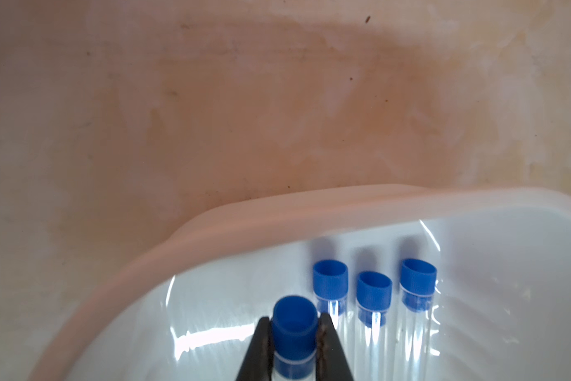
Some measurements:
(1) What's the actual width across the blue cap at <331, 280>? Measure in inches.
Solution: 0.6 in wide.
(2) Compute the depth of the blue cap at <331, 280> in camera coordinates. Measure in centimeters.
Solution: Roughly 11.9 cm from the viewpoint.
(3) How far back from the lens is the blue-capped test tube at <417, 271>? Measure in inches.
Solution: Estimated at 5.2 in.
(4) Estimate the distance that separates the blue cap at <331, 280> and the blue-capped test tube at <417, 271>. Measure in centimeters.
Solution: They're about 4.5 cm apart.
